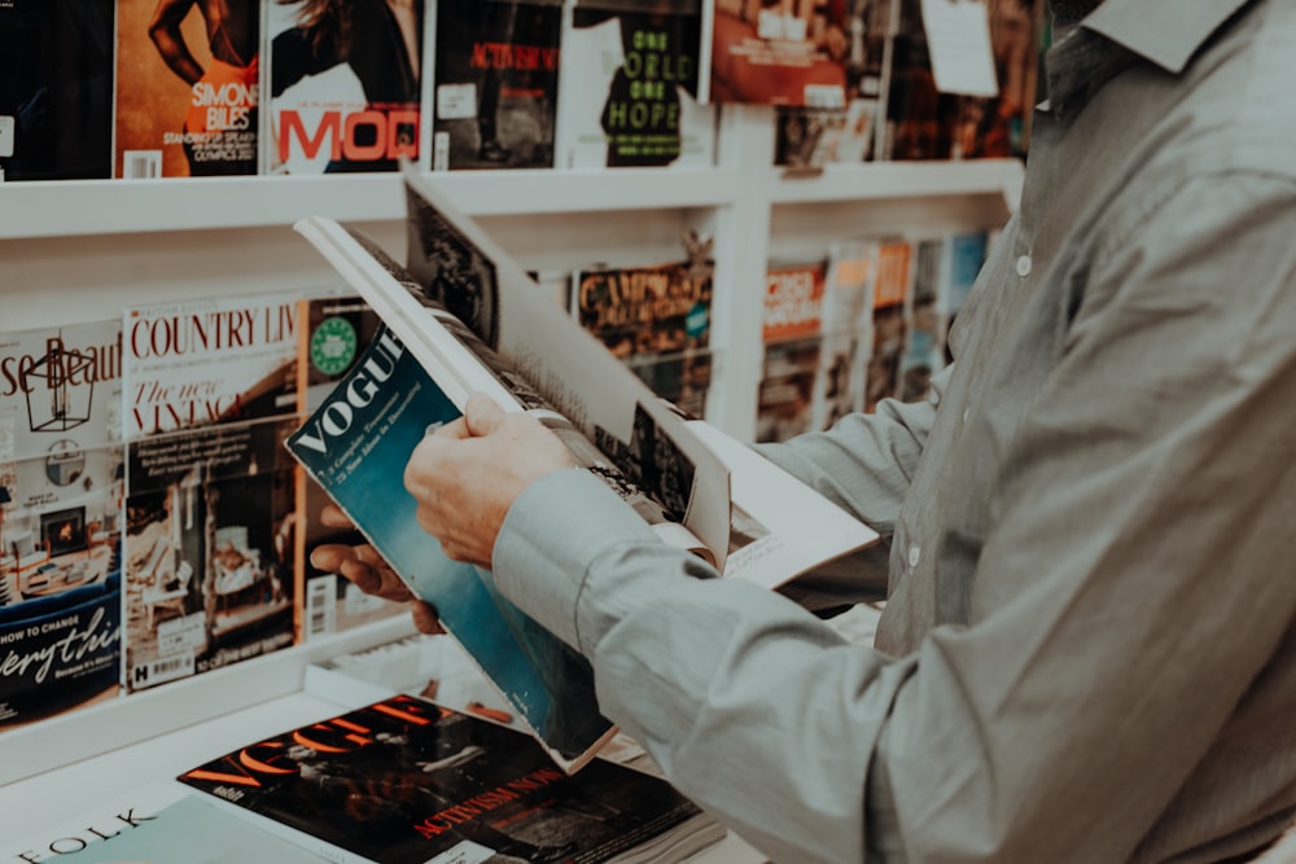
I need to know: is the open magazine located at 573,397 over 0.7 m from the camera? -> yep
I need to know: is the shirt cuff located at 561,547 over 0.9 m from the camera? -> yep
I need to know: is the point at 760,476 over 3 m from the camera? -> nope
I need to know: is the magazine cover located at 412,553 over 2 m from the camera? -> nope
I need to know: is the point at 158,251 over 4 m from the camera? -> nope
I need to know: is the point at 163,194 over 0.6 m from the camera? -> yep
Estimate the camera's range to the point at 375,498. -> 1.34 m
